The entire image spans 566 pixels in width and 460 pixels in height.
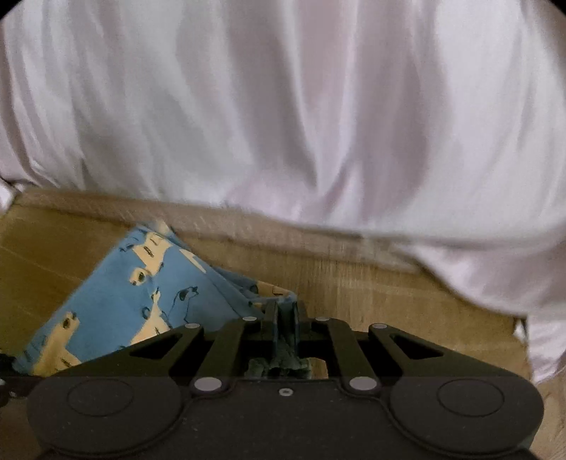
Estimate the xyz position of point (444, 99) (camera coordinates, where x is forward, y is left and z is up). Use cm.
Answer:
(15.9, -12.7, 11.8)

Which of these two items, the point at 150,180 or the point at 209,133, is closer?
the point at 209,133

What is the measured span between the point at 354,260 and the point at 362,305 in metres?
0.056

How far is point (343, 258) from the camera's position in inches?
11.39

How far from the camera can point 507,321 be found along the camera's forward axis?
0.822 ft

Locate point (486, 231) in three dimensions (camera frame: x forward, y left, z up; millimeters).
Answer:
(201, -193, 15)

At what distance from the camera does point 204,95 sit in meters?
0.225

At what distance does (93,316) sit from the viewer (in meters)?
0.168

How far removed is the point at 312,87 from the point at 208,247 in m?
0.194

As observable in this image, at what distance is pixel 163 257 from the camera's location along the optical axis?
0.703 ft

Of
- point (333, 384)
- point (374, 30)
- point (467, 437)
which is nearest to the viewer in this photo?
point (467, 437)

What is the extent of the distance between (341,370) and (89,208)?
38.4cm

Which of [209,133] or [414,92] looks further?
[209,133]

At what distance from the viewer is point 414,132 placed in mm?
189

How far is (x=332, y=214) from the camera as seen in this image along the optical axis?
0.280 m

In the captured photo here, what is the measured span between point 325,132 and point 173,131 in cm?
16.8

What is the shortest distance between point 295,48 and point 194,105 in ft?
0.390

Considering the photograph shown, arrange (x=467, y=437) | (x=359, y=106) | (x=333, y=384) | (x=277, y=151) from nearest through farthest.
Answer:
1. (x=467, y=437)
2. (x=333, y=384)
3. (x=359, y=106)
4. (x=277, y=151)

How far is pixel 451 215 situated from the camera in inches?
8.32

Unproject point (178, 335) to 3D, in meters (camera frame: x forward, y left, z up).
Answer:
(0.084, 0.038, -0.031)

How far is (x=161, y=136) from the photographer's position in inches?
10.38

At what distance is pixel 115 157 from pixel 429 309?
43.3 centimetres
